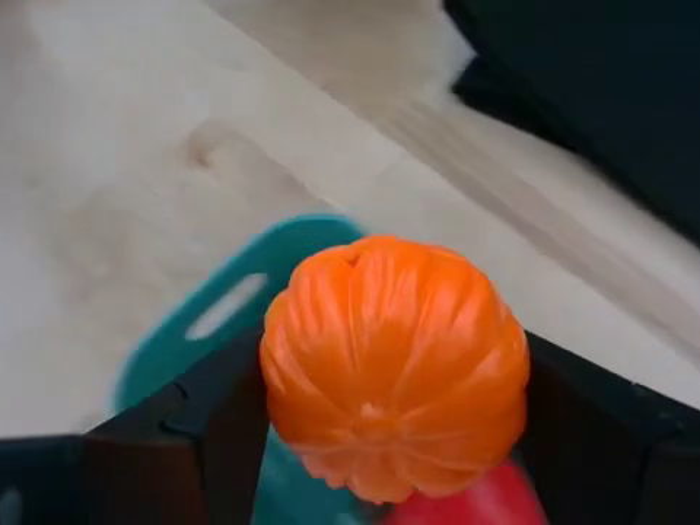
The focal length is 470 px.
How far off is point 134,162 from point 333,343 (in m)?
0.220

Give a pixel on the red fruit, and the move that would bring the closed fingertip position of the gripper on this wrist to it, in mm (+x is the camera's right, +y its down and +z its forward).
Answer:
(502,495), offset (33, 47, 25)

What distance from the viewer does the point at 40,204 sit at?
0.248 m

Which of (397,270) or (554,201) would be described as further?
(554,201)

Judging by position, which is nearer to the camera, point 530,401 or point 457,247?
point 530,401

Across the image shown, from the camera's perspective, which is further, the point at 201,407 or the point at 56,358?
the point at 56,358

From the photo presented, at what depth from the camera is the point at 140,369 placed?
15.5cm

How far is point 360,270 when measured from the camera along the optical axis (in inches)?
3.13

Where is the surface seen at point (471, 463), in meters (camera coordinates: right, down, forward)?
(0.019, 0.032, 0.075)

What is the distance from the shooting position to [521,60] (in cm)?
21.3

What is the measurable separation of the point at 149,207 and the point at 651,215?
0.239m

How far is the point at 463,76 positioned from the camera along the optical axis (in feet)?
0.783

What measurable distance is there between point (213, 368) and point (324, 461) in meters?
0.025

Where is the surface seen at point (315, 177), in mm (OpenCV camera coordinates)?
(-17, -42, 236)

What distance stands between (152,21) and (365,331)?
291mm

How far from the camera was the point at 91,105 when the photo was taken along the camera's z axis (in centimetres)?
26.8

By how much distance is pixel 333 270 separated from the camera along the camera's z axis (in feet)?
0.267

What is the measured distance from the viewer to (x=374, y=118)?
0.799ft
